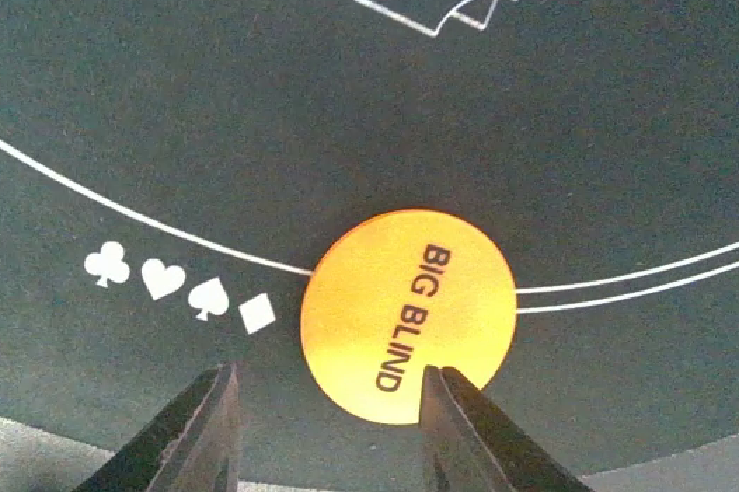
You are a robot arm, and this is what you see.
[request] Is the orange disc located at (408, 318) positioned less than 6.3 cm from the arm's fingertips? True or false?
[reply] true
